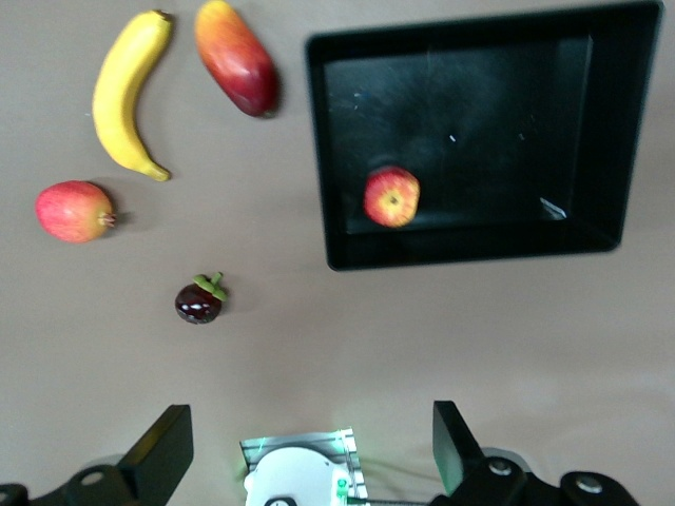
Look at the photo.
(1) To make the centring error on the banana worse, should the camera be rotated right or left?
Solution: right
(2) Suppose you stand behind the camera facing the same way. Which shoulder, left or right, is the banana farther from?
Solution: right
